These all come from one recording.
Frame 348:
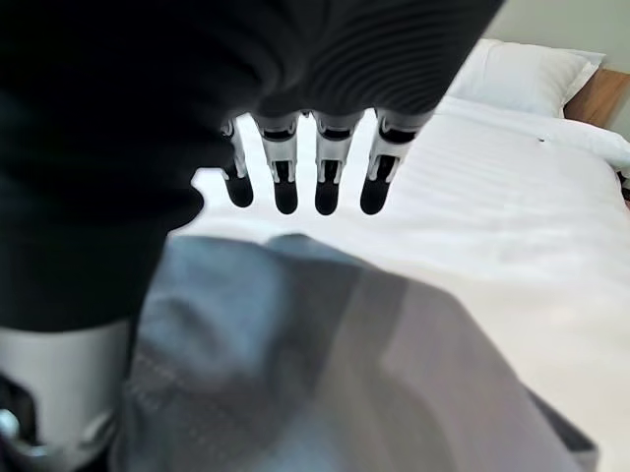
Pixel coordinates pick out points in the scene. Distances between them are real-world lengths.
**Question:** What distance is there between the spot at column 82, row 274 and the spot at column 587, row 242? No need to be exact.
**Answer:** 23 inches

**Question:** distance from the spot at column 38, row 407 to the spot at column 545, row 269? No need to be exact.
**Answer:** 19 inches

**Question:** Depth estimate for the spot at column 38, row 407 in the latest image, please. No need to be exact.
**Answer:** 3 inches

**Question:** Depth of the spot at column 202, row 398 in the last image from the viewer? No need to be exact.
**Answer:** 7 inches

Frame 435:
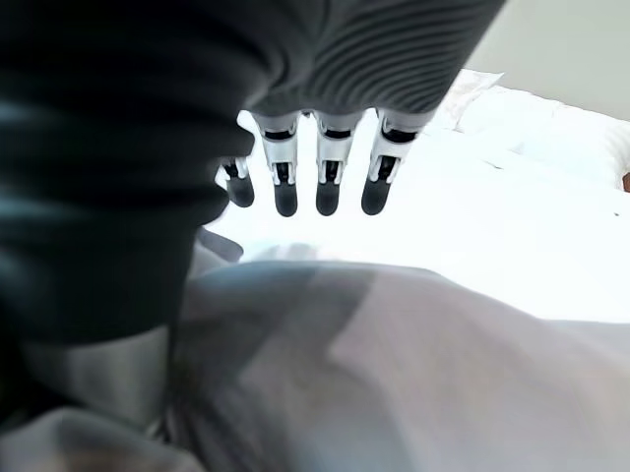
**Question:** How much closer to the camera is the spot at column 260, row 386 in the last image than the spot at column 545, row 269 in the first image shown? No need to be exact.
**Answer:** 10 inches

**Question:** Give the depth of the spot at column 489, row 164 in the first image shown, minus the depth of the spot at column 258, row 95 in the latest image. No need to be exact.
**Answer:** 21 inches

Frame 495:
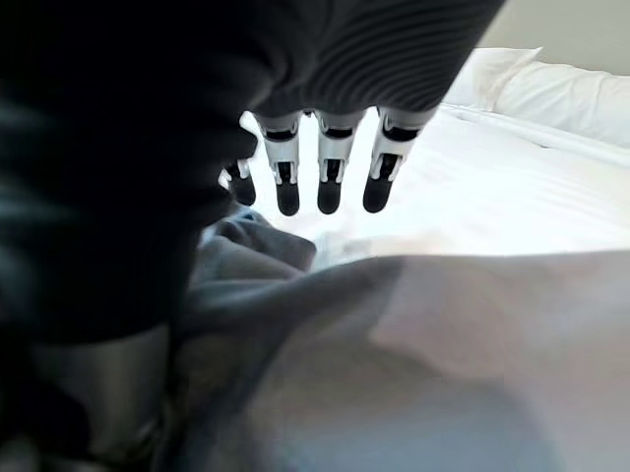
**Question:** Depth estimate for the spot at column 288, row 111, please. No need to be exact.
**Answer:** 4 inches

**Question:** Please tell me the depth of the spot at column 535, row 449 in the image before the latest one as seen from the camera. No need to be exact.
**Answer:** 5 inches

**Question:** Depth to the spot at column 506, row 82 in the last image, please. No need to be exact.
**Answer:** 38 inches

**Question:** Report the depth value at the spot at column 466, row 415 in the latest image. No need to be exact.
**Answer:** 5 inches

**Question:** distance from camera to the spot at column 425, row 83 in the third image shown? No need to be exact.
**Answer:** 3 inches

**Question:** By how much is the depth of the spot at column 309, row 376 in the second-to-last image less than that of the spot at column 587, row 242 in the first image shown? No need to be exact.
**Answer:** 12 inches

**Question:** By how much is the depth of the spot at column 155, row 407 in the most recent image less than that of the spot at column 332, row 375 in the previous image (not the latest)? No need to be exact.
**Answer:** 2 inches

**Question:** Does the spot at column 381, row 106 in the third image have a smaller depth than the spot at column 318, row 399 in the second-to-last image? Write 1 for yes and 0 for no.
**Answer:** 1

